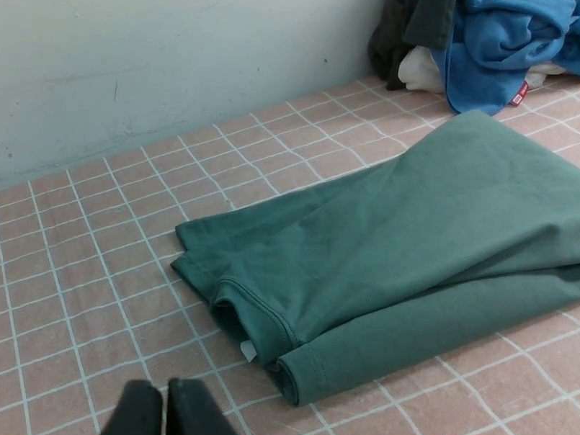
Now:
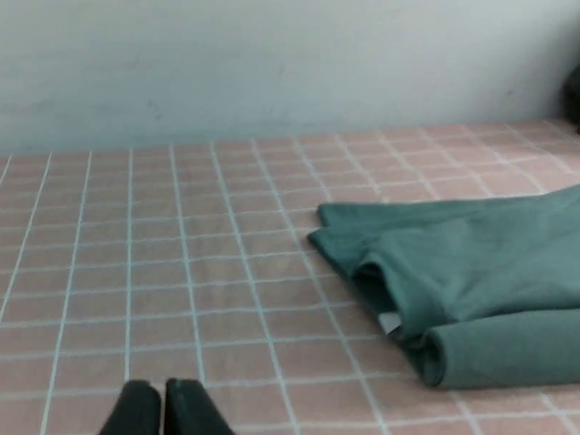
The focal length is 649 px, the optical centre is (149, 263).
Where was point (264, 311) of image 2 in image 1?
[145, 359]
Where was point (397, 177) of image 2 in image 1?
[239, 176]
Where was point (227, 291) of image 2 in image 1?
[109, 345]
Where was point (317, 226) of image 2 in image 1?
[178, 251]
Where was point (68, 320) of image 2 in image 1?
out of view
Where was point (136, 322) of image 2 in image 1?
[33, 403]
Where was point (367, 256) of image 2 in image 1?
[221, 291]
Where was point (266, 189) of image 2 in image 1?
[126, 217]
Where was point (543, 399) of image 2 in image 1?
[383, 391]
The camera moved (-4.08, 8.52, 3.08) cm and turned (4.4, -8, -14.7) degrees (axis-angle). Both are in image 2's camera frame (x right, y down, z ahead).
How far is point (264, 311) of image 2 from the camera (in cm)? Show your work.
In image 1: (145, 359)
Lens distortion: small
Corrected for the turn = (145, 359) rotated by (-4.4, 8, 14.7) degrees = (204, 418)
Parallax in y = 418 - 311 = 107 px
Pixels from centre = 418 - 263 = 155 px
Depth = (focal length · move down - pixels from centre · move ahead) / parallax = (649 · 8.52 - 155 · 3.08) / 107 = (5529.48 - 477.4) / 107 = 5052.08 / 107 = 47.2 cm
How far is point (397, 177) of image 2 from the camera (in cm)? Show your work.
In image 1: (239, 176)
Lens distortion: small
Corrected for the turn = (239, 176) rotated by (-4.4, 8, 14.7) degrees = (346, 262)
Parallax in y = 262 - 177 = 85 px
Pixels from centre = 262 - 263 = -1 px
Depth = (focal length · move down - pixels from centre · move ahead) / parallax = (649 · 8.52 - (-1) · 3.08) / 85 = (5529.48 - (-3.08)) / 85 = 5532.56 / 85 = 65.1 cm
